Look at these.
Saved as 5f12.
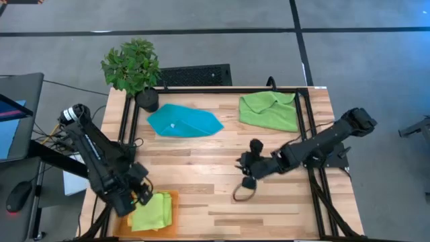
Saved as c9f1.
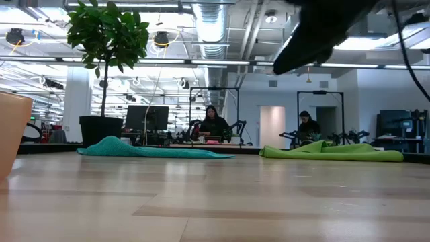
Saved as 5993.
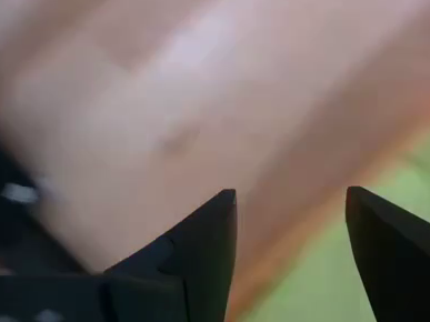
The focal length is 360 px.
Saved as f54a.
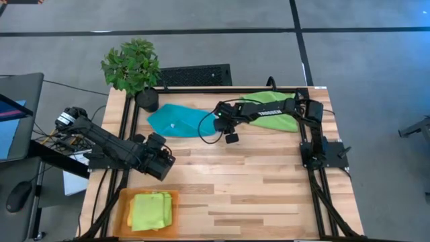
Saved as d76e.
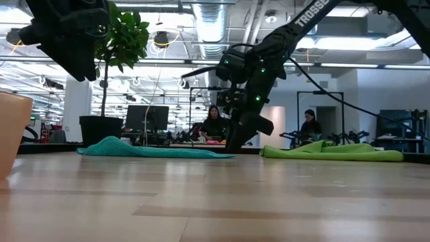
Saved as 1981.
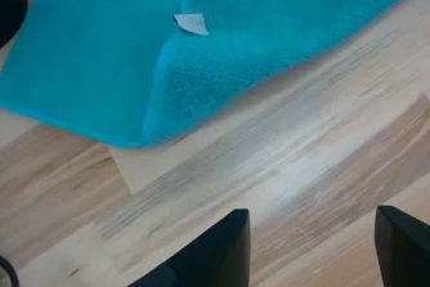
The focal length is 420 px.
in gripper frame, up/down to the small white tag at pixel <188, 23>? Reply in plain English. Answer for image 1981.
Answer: Measured in the wrist cam image, the small white tag at pixel <188, 23>'s vertical distance from the end effector's aim line is 42 mm up.
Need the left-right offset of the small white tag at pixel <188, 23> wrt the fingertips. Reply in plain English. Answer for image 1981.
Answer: The lateral offset of the small white tag at pixel <188, 23> from the gripper fingertips is 64 mm left.
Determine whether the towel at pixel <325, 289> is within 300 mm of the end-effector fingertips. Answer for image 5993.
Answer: Yes
